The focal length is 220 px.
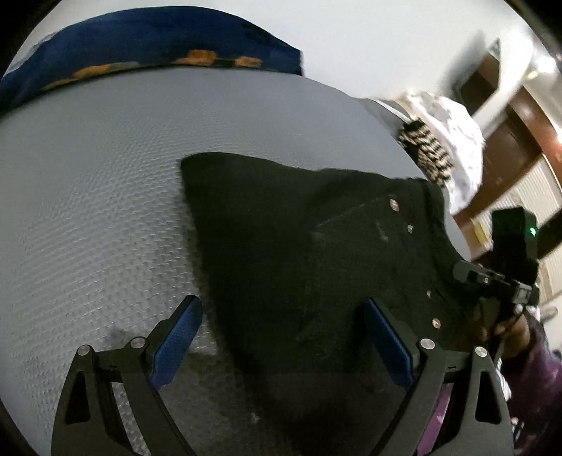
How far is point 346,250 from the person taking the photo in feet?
0.405

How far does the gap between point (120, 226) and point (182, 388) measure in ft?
0.360

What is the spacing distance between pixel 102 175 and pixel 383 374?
0.794 ft

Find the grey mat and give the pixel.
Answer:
[87, 210]

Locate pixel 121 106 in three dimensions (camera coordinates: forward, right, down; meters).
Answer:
(0.163, -0.185, -0.152)

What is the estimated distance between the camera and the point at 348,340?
0.102m

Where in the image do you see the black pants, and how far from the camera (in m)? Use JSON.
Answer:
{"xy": [299, 253], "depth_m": 0.113}

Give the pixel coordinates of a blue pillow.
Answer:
(140, 42)

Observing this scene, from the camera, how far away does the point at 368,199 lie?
0.142 meters

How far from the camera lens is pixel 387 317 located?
8.7 cm

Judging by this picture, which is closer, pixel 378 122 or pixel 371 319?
pixel 371 319

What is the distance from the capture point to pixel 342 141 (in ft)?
1.016

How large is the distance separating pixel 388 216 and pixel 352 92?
2.370 ft

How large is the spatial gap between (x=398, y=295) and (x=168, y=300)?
0.485 ft

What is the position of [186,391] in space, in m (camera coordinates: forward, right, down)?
(0.089, -0.053, 0.085)

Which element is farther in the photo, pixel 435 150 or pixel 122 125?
pixel 435 150

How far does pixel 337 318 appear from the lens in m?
0.105

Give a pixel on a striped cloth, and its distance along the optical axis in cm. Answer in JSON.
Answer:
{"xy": [426, 150], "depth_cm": 59.6}

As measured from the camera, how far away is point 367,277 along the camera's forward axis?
122mm

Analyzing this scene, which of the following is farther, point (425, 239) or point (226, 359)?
point (425, 239)

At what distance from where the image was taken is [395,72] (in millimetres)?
583
